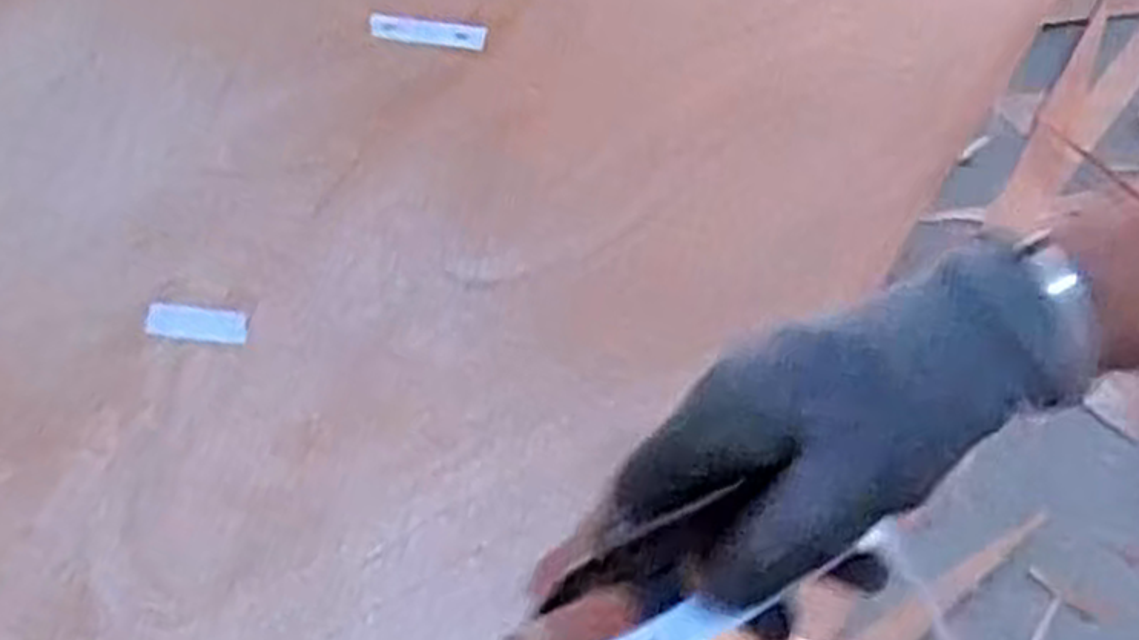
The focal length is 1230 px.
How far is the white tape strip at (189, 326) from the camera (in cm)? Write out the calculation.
Edges: (144, 319), (248, 329)
Actual span ~ 4.0 cm
Apparent span = sqrt((248 - 144)**2 + (329 - 319)**2) = 104 px
Depth = focal length * actual span / apparent span = 1230 * 4.0 / 104 = 47.3 cm
